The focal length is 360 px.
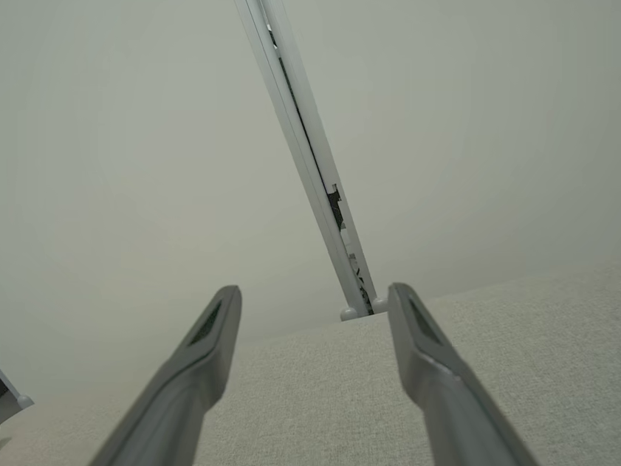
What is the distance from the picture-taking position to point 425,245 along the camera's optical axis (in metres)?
0.733

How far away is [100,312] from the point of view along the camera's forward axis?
85.6 cm

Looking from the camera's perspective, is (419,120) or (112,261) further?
(112,261)

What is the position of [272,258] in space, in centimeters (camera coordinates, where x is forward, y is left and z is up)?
(77.1, 8.1, -5.6)

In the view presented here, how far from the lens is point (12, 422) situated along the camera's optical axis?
0.562 m

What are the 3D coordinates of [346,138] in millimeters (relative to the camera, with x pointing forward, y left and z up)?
(691, -66, 174)

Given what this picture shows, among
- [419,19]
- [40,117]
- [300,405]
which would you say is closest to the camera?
[300,405]

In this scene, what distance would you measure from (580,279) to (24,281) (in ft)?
3.550

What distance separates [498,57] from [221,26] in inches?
18.39

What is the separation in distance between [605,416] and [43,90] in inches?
37.14

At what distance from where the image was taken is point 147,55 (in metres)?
0.673

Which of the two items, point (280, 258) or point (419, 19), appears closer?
point (419, 19)

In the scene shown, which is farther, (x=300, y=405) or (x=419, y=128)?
(x=419, y=128)

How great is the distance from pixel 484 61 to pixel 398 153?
19.8 centimetres

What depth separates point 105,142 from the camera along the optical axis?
0.729m

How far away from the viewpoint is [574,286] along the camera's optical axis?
39.4cm

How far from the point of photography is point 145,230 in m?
0.780

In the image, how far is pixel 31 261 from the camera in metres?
0.828

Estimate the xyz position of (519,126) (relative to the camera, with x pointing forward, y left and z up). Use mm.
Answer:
(642, -361, 183)

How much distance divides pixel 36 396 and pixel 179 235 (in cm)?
69.0

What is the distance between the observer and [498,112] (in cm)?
64.2

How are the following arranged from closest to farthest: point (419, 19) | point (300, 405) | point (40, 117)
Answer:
1. point (300, 405)
2. point (419, 19)
3. point (40, 117)

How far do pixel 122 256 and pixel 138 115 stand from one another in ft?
1.003
